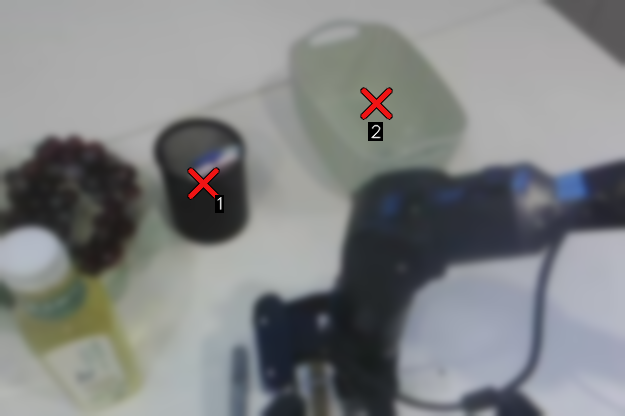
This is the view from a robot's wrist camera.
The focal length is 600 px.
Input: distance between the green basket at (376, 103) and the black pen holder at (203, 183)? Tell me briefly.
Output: Roughly 316 mm.
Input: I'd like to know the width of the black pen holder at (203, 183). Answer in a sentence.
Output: It's about 80 mm across.
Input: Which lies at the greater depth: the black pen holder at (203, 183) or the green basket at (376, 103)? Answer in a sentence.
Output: That's the green basket.
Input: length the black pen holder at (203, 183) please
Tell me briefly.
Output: close to 128 mm
